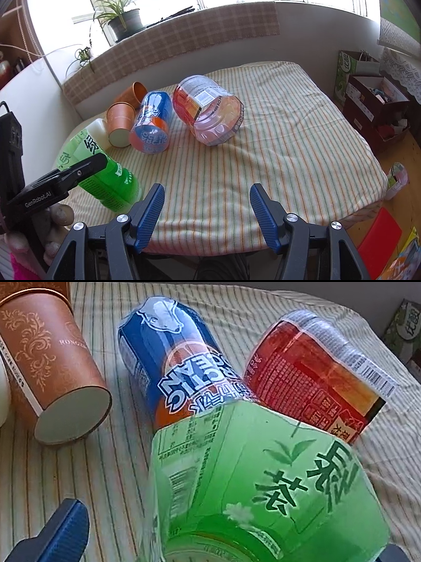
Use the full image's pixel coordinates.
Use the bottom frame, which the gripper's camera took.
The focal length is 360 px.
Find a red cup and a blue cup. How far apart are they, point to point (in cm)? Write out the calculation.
Red cup: at (315, 381), depth ≈ 22.6 cm
Blue cup: at (175, 357), depth ≈ 21.0 cm
Gap across the image ≈ 9.0 cm
Depth gap = 22.6 − 21.0 = 1.6 cm
Distance = √(gap across the image² + depth gap²) = √(9.0² + 1.6²) = 9.1 cm
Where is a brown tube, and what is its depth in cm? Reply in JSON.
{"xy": [41, 357], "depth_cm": 18.1}
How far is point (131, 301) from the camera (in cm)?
35.8
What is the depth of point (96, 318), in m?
0.318
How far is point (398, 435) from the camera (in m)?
0.311
